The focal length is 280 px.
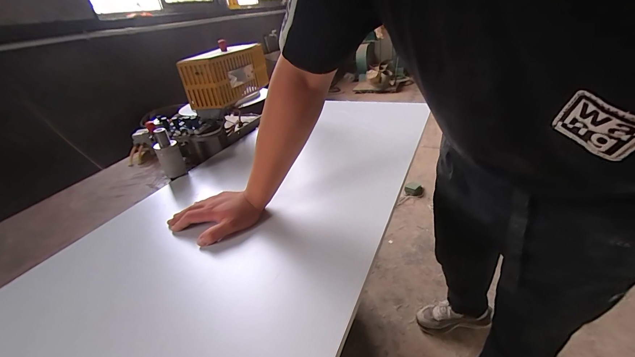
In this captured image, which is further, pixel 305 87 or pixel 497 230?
pixel 497 230

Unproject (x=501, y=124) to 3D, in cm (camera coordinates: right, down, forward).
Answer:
(18.5, -5.4, 28.5)

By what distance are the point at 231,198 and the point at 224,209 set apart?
30 mm

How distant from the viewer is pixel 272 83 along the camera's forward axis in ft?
1.431

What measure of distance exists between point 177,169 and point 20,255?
357mm

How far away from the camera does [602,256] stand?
427 mm

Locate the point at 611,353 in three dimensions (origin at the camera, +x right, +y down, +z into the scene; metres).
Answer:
(1.059, 0.629, 1.021)

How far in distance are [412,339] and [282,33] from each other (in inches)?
46.80

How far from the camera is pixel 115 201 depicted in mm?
740

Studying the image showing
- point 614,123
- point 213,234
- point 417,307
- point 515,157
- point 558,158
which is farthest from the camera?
point 417,307

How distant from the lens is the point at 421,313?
1.176 m

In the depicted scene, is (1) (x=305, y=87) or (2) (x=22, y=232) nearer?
(1) (x=305, y=87)

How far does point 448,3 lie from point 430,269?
134.1cm

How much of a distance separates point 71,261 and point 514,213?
32.33 inches

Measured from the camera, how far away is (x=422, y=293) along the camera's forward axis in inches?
50.77

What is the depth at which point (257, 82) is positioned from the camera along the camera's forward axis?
102.9 centimetres

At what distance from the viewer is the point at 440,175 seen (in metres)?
0.667

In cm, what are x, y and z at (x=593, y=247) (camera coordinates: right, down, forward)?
(41.9, 10.5, 43.0)

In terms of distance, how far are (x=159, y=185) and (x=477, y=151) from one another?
31.09 inches

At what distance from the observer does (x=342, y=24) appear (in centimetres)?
34.7

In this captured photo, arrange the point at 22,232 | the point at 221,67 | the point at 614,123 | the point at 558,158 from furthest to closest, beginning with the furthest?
the point at 221,67
the point at 22,232
the point at 558,158
the point at 614,123

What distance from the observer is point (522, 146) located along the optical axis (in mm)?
287

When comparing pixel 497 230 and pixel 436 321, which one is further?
pixel 436 321
